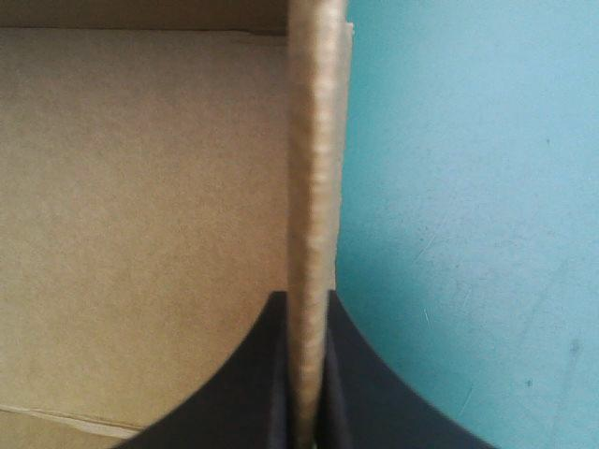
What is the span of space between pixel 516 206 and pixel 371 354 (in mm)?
293

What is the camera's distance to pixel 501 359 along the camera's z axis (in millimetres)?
318

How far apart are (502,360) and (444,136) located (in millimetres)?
171

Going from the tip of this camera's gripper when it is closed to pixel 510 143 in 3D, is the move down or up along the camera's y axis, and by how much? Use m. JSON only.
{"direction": "up", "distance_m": 0.077}

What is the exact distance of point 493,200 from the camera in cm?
34.6

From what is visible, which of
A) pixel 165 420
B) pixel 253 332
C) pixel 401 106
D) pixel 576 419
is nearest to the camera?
pixel 165 420

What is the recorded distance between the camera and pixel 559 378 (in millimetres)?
305

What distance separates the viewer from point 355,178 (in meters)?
0.382

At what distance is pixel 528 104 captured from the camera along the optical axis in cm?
35.8

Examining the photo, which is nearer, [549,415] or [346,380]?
[346,380]

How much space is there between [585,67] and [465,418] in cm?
27.1

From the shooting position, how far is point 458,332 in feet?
1.083

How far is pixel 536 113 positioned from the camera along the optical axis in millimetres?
354

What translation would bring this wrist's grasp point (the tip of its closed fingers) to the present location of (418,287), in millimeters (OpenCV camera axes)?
(88, 31, 223)

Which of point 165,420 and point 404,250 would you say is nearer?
point 165,420

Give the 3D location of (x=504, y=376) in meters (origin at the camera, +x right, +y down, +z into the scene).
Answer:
(0.139, 0.117, 0.315)

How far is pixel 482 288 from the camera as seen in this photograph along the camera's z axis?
1.091 feet

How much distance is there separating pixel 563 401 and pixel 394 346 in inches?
4.36

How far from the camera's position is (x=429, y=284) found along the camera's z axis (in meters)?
0.344

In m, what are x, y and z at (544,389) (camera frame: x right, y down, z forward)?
(0.161, 0.123, 0.306)

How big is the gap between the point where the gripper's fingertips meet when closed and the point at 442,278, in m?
0.245

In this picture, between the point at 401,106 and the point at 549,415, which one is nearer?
the point at 549,415

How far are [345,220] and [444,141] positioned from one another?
0.328 ft

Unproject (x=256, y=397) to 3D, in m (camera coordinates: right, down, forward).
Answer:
(-0.006, 0.030, 0.072)

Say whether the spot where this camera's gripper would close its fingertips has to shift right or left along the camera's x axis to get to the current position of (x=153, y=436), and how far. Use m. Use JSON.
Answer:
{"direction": "left", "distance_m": 0.020}

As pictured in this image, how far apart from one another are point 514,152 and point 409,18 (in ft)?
0.489

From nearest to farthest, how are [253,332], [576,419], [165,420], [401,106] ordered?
[165,420]
[253,332]
[576,419]
[401,106]
